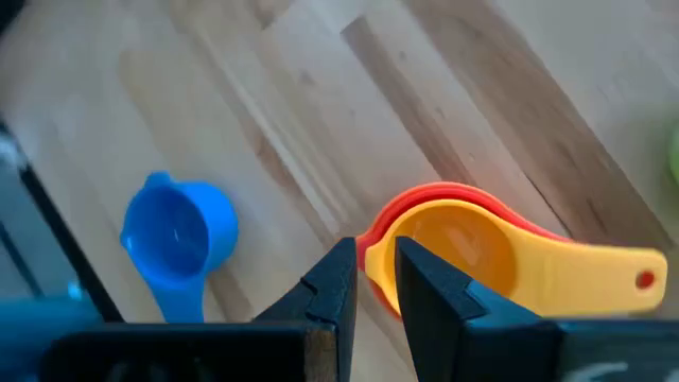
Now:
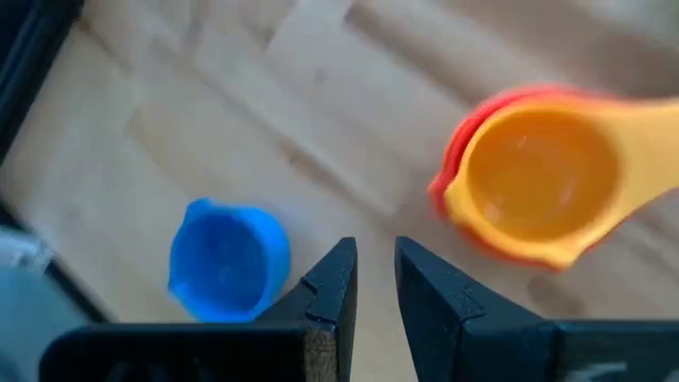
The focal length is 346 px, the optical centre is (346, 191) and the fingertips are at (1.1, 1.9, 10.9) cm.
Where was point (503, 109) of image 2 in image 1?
[444, 199]
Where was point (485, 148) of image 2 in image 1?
[417, 221]
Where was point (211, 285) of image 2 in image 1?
[158, 246]
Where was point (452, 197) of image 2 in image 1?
[369, 257]
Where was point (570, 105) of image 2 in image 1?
[497, 215]
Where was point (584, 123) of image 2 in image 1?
[503, 233]
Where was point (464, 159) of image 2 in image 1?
[392, 227]
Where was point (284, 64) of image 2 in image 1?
[276, 55]
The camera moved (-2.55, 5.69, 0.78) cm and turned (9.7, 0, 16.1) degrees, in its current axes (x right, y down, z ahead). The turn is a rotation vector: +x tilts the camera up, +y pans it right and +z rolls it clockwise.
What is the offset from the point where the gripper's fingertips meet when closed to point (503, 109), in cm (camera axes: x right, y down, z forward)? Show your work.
In image 1: (444, 199)
Lens distortion: small
Corrected for the turn = (444, 199) rotated by (-9.7, 0, -16.1) degrees = (452, 229)
Parallax in y = 229 − 109 = 120 px
Pixels from centre = 229 − 191 = 38 px
Depth = (focal length × move down − pixels from centre × move ahead) / parallax = (346 × 5.69 − 38 × 0.78) / 120 = (1968.74 − 29.64) / 120 = 1939.1 / 120 = 16.2 cm
Right of the camera = (x − centre x) × depth / focal length = (503 − 346) × 16.2 / 346 = 7.4 cm
Down from the camera = (y − centre y) × depth / focal length = (109 − 191) × 16.2 / 346 = -3.8 cm
From the fingertips = (right, down, depth) − fingertips = (7.4, -3.8, 16.2) − (1.1, 1.9, 10.9) = (6.3, -5.7, 5.3) cm
Would closing now pinch that exact spot? no
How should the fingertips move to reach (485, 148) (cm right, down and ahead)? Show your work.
In image 1: (417, 221)
Lens distortion: small
Corrected for the turn = (417, 221) rotated by (-9.7, 0, -16.1) degrees = (433, 259)
Parallax in y = 259 − 148 = 111 px
Pixels from centre = 259 − 191 = 68 px
Depth = (focal length × move down − pixels from centre × move ahead) / parallax = (346 × 5.69 − 68 × 0.78) / 111 = (1968.74 − 53.04) / 111 = 1915.7 / 111 = 17.3 cm
Right of the camera = (x − centre x) × depth / focal length = (485 − 346) × 17.3 / 346 = 7.0 cm
Down from the camera = (y − centre y) × depth / focal length = (148 − 191) × 17.3 / 346 = -2.1 cm
From the fingertips = (right, down, depth) − fingertips = (7.0, -2.1, 17.3) − (1.1, 1.9, 10.9) = (5.9, -4.0, 6.4) cm
Would closing now pinch that exact spot? no
